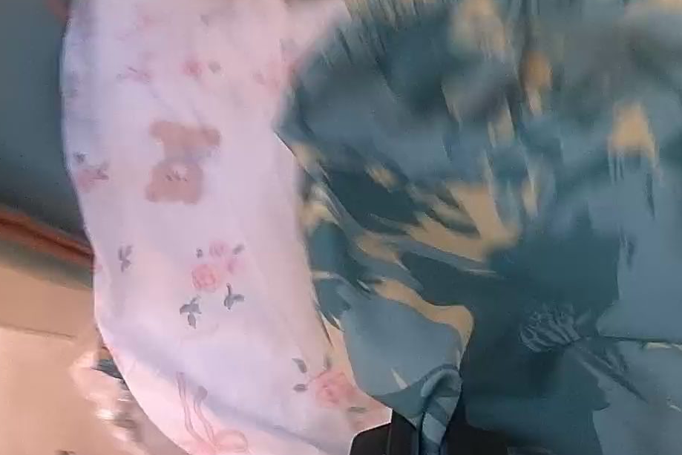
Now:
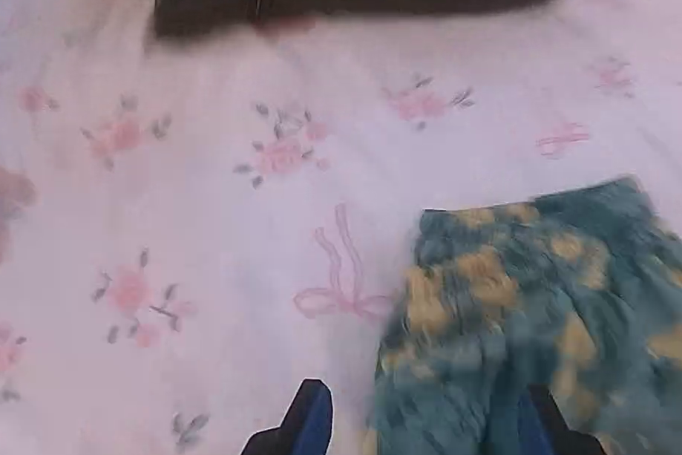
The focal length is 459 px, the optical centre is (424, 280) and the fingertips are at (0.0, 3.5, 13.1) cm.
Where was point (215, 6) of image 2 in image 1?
out of view
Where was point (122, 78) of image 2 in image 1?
[275, 27]
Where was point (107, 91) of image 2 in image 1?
[265, 41]
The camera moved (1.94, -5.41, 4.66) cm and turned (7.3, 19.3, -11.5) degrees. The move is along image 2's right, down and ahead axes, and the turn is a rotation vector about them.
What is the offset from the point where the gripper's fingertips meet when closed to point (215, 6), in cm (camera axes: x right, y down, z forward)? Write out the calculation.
Match in image 1: out of view, so can't triangulate
Estimated depth: about 22.2 cm
Right of the camera: about -12.7 cm
Down from the camera: about -16.7 cm
From the fingertips = (right, down, depth) - fingertips = (-12.7, -16.7, 22.2) - (0.0, 3.5, 13.1) = (-12.7, -20.2, 9.1) cm
Between the fingers? no
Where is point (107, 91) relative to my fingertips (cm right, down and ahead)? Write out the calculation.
Match in image 1: (265, 41)
Lens distortion: significant, but it mostly cancels in the depth
Without the rotation = (265, 41) rotated by (-7.3, -19.3, 11.5) degrees = (136, 32)
Disparity in y = 32 - 91 = -59 px
Pixels from centre = 32 - 280 = -248 px
Depth = (focal length * move down - pixels from centre * move ahead) / disparity = (459 * (-5.41) - (-248) * 4.66) / (-59) = (-2483.19 - (-1155.68)) / (-59) = -1327.51 / (-59) = 22.5 cm
Right of the camera: about -20.5 cm
Down from the camera: about -12.2 cm
From the fingertips = (right, down, depth) - fingertips = (-20.5, -12.2, 22.5) - (0.0, 3.5, 13.1) = (-20.5, -15.7, 9.4) cm
Between the fingers? no
